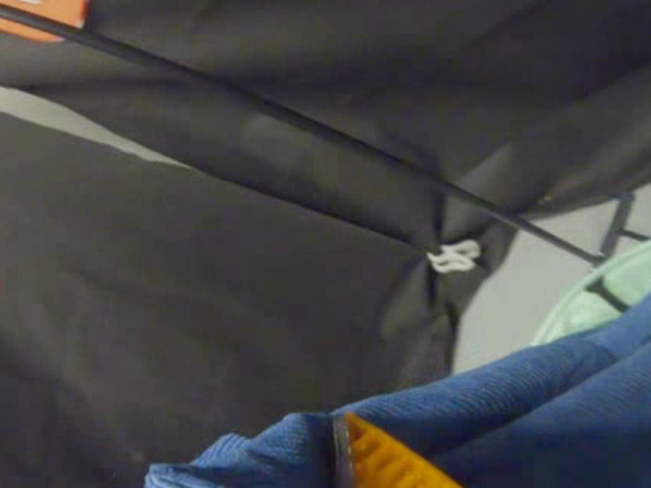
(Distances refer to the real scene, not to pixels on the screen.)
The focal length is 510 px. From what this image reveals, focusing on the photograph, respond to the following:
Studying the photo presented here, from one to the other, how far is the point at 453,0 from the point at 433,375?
3.235ft

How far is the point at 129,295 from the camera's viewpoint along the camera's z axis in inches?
41.00

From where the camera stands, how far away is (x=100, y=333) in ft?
3.316

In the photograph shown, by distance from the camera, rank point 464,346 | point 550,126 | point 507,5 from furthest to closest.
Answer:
point 464,346, point 550,126, point 507,5

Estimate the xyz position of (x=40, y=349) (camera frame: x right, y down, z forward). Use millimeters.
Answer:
(-645, 277, 965)

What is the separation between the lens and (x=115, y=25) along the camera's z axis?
2.001 feet

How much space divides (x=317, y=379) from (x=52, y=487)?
71.0 cm

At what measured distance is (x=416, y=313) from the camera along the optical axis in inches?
46.76

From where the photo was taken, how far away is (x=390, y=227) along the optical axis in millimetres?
1107

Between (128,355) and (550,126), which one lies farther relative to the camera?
(128,355)

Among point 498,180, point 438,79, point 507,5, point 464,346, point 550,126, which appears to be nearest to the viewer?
point 507,5

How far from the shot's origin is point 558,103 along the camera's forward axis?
74.2cm

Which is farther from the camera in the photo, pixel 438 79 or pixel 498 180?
pixel 498 180

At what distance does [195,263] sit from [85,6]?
0.627 meters

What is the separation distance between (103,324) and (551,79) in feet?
3.445

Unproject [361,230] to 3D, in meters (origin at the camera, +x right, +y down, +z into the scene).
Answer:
(0.080, -0.032, 1.078)

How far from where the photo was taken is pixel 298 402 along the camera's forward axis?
1119mm

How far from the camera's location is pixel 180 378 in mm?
1032

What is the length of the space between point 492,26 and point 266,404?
0.975m

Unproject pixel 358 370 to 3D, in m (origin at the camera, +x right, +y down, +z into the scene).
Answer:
(0.083, 0.359, 1.190)

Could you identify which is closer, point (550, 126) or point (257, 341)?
point (550, 126)

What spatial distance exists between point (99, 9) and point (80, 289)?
695mm

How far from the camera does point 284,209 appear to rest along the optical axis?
0.986 metres
